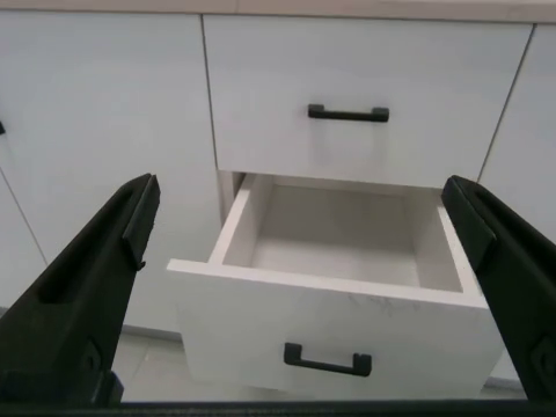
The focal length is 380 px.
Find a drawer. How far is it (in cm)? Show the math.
Location: (429, 70)
Edges: (211, 96), (502, 106)
Apparent size = sqrt((502 - 211)^2 + (106 - 96)^2) = 291 px
Physical size ≈ 37.0 cm
Distance from the camera = focal length * physical size / apparent size = 380 * 37.0 / 291 = 48.3 cm
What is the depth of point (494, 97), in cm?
45.6
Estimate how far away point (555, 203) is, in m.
0.523
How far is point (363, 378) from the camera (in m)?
0.472
